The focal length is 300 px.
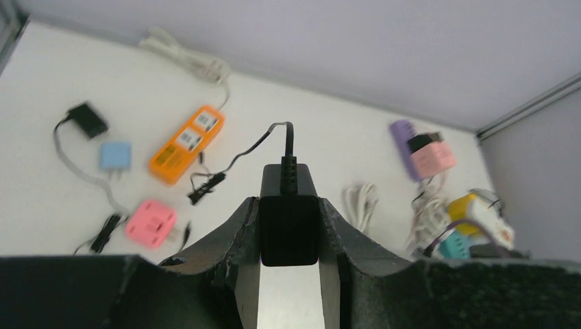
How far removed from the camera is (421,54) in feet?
2.10

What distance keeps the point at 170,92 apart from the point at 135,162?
161 mm

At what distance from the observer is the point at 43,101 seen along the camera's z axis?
486mm

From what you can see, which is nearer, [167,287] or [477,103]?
[167,287]

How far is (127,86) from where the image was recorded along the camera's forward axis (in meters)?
0.55

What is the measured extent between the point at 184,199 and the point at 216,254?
0.45 meters

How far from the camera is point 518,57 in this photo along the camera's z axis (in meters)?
0.66

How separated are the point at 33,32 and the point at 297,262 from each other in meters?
0.69

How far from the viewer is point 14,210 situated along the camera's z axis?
40.9 cm

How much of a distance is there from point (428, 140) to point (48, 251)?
71.6 cm

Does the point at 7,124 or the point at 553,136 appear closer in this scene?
the point at 7,124

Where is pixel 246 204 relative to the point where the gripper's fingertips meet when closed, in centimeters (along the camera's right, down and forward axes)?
(-1.9, -0.3, -2.2)

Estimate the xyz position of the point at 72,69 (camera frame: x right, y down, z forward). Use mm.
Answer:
(-401, -177, 529)

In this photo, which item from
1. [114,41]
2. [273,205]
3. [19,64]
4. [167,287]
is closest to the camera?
[167,287]

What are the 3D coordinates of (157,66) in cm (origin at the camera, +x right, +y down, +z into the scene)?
(-27.5, -20.2, 59.3)

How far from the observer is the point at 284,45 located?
0.61m

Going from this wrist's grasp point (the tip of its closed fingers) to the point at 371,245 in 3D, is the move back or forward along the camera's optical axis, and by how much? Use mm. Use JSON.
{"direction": "back", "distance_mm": 64}

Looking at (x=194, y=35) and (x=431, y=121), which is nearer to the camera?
(x=194, y=35)

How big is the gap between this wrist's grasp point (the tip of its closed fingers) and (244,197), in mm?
403

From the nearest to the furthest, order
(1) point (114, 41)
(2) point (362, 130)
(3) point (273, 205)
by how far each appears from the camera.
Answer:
1. (3) point (273, 205)
2. (1) point (114, 41)
3. (2) point (362, 130)

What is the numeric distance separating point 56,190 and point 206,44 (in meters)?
0.37

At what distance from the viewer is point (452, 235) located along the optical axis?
2.108 ft

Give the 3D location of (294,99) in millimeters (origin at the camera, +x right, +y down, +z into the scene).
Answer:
(-1, -157, 689)

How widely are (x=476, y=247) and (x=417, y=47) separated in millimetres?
412

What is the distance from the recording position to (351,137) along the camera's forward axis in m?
0.70

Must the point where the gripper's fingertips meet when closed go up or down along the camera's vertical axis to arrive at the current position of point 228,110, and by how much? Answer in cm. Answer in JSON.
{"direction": "up", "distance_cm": 13.5}

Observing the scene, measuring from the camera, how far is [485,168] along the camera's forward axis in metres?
0.84
